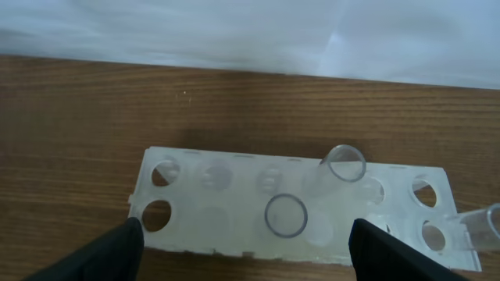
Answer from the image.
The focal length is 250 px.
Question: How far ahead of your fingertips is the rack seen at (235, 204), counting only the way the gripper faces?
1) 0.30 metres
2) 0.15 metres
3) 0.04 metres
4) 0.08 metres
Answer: 3)

